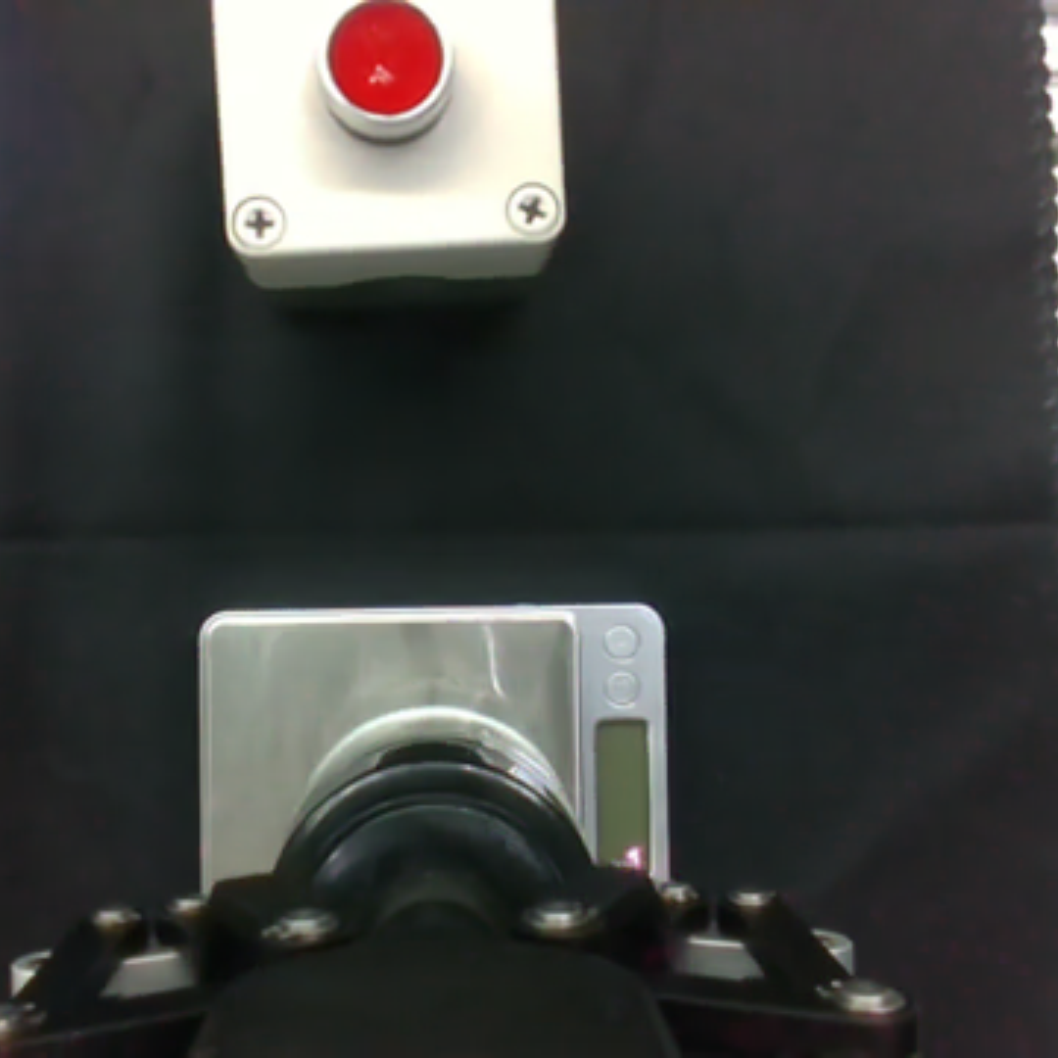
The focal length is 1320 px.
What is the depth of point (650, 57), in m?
0.376
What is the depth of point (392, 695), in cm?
36.2
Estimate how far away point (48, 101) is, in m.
0.369
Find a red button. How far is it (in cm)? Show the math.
Position in the image: (392, 60)
Edges: (327, 58), (445, 58)
Span in pixels = 445 - 327 = 118 px
Real span ≈ 2.4 cm
Distance from the camera = focal length · real span / span in pixels = 1320 · 2.4 / 118 = 26.8 cm
